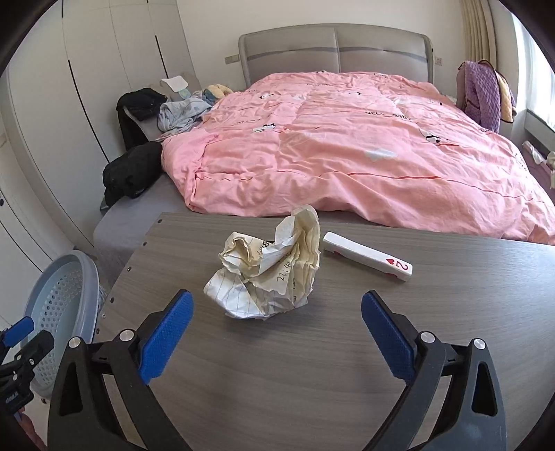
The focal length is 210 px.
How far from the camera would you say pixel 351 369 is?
0.12 meters

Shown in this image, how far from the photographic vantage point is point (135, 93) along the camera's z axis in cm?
103.8

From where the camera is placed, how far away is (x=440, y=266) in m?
0.16

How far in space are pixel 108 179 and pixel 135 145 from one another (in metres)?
0.91

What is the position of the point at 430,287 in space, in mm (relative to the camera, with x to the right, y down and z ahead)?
(136, 49, 151)

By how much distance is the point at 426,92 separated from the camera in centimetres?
103.3

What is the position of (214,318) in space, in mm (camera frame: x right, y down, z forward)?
(-55, 75, 168)

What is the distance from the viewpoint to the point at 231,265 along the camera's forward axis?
0.14m

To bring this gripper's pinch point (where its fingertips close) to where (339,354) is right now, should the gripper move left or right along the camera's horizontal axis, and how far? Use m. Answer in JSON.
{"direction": "right", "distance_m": 0.044}

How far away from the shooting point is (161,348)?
6.9 centimetres

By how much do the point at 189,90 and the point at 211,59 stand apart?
0.70 m

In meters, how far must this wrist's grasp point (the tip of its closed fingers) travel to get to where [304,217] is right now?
0.05

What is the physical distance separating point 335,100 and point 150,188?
0.89 meters

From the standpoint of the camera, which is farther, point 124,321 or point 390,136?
point 390,136

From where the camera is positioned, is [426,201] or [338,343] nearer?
[338,343]

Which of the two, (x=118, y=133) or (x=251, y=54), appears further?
(x=251, y=54)

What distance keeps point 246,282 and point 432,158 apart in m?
0.55

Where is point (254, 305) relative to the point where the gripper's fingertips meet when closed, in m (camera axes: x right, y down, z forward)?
(-0.017, 0.015, 0.013)

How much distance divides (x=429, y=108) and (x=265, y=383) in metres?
1.27

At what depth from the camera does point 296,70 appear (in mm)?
1551

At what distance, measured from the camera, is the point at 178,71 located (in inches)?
63.28

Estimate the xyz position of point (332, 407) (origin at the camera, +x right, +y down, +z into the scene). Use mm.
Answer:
(37, 121, 107)

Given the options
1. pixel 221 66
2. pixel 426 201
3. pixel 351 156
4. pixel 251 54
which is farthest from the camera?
pixel 221 66

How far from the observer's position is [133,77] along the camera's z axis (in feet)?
3.64

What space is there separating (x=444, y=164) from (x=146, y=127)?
1688 millimetres

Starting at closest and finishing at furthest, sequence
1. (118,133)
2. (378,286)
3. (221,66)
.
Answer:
(378,286) → (118,133) → (221,66)

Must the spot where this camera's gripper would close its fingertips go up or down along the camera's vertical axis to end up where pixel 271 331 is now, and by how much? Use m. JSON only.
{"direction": "down", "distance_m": 0.041}
